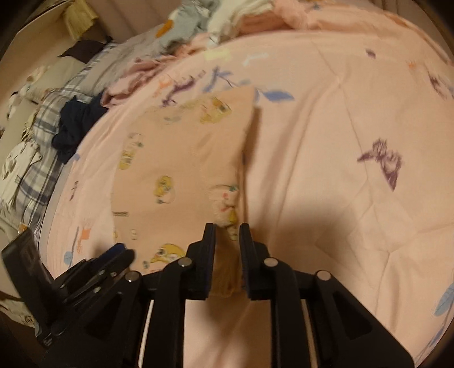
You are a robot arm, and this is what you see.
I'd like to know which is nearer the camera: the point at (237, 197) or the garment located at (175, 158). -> The point at (237, 197)
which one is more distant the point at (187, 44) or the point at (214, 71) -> The point at (187, 44)
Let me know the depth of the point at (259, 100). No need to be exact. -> 204 millimetres
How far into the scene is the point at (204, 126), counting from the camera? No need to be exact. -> 153 millimetres
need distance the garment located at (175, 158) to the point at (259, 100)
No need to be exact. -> 133 millimetres
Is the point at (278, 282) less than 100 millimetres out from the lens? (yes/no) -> Yes
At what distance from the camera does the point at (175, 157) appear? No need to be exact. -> 154 millimetres
